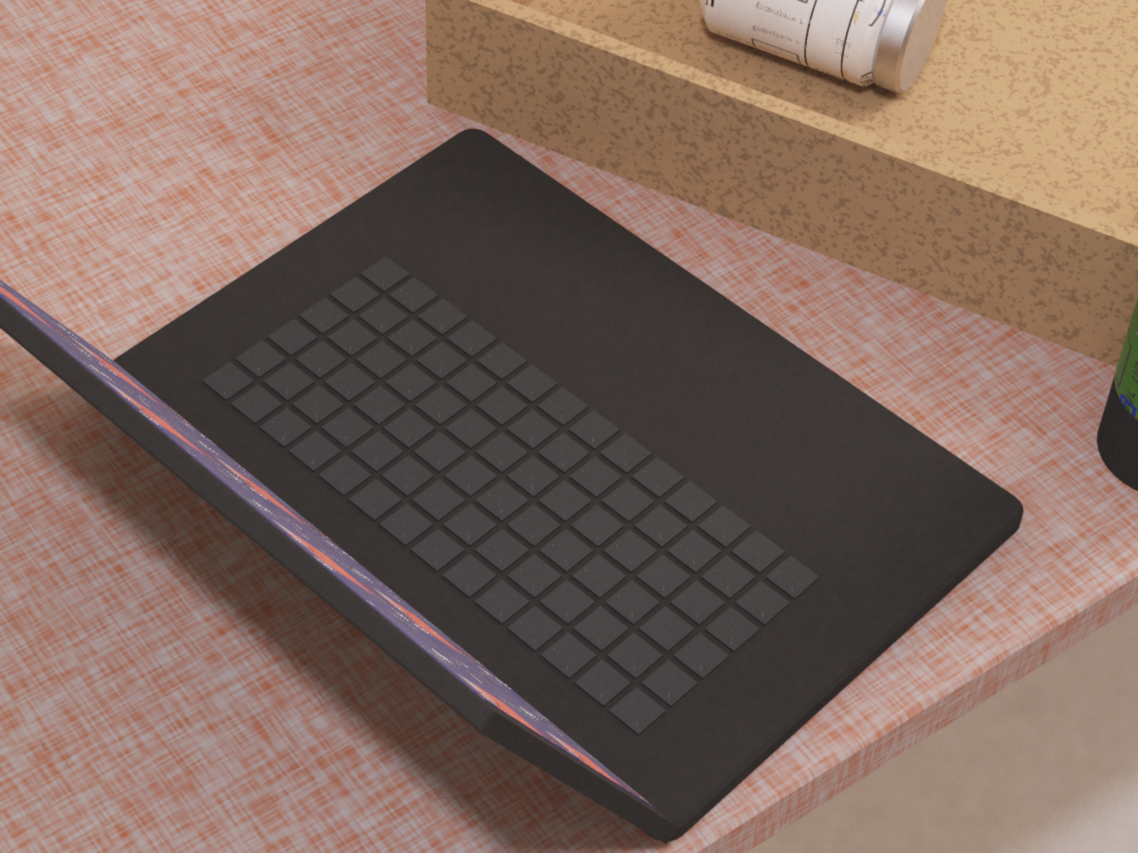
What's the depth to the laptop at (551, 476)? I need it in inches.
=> 41.1 inches
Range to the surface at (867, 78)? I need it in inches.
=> 47.6 inches
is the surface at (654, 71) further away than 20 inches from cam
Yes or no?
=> yes
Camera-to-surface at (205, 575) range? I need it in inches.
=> 40.1 inches
